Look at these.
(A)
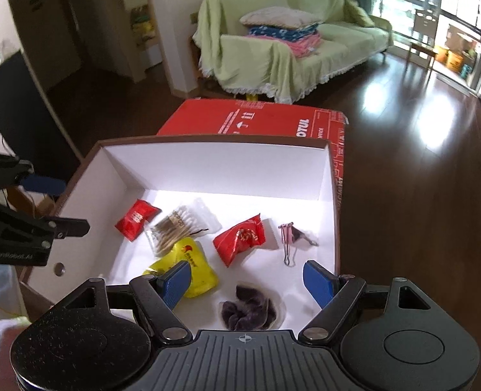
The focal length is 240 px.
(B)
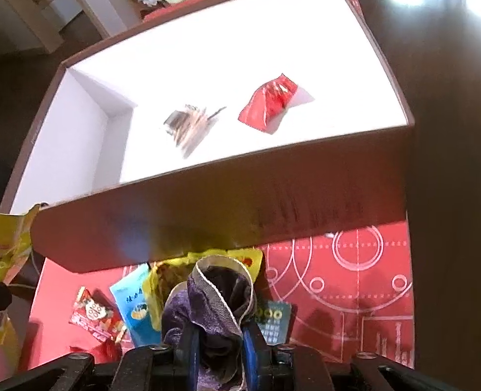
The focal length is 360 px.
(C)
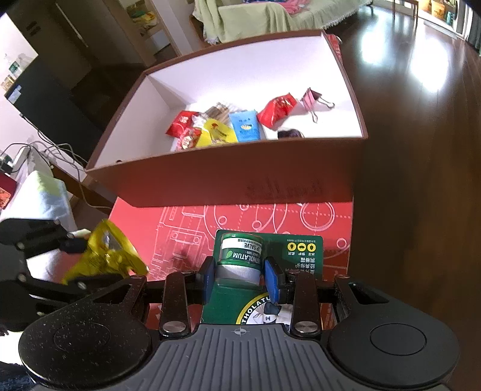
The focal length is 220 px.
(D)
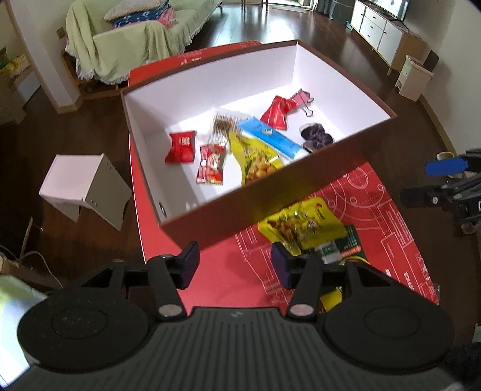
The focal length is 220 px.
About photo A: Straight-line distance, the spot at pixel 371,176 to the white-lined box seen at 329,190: 119.5 cm.
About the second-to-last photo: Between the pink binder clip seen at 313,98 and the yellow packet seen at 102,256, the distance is 34.8 cm.
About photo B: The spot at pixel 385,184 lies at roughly 24.3 cm from the camera.
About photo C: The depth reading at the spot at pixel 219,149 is 19.5 cm.
